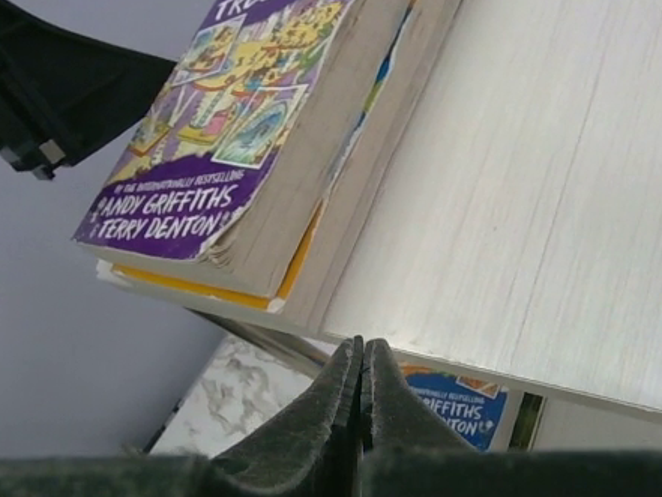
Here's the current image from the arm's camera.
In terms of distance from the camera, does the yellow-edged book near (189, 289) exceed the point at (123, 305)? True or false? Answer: false
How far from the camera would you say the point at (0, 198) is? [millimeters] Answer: It's about 624 millimeters away.
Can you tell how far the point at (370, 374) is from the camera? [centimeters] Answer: Maybe 11.5 centimeters.
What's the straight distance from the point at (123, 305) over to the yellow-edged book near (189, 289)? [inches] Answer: I get 20.6 inches.
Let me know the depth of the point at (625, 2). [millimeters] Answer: 224 millimeters, roughly.
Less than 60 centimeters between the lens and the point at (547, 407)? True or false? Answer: true
